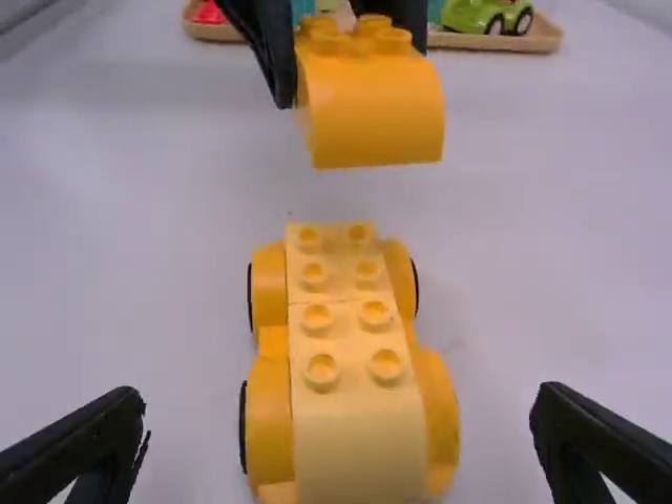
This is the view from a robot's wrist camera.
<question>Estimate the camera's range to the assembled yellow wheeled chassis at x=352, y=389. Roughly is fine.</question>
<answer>About 0.10 metres</answer>
